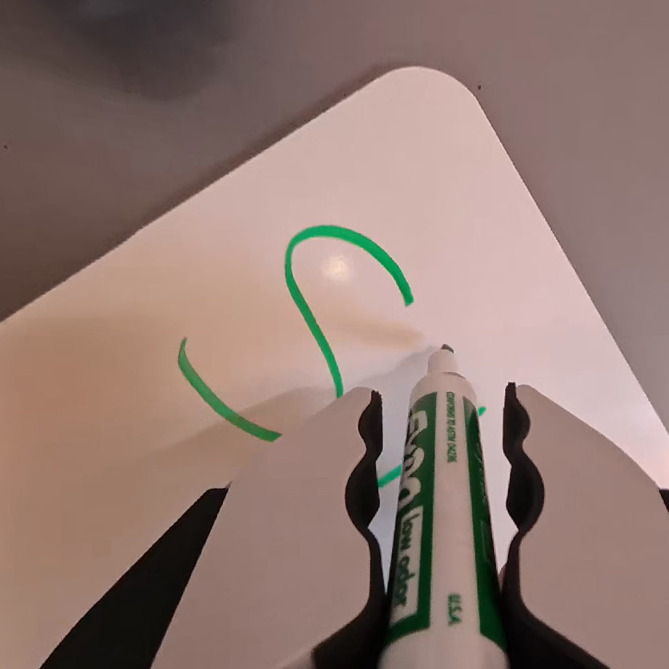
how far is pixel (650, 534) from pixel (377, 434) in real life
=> Approx. 6.2 cm
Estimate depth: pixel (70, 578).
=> Approx. 18.1 cm
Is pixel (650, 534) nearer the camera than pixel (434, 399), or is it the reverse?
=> Pixel (650, 534)
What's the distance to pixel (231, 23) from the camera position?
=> Approx. 19.0 cm
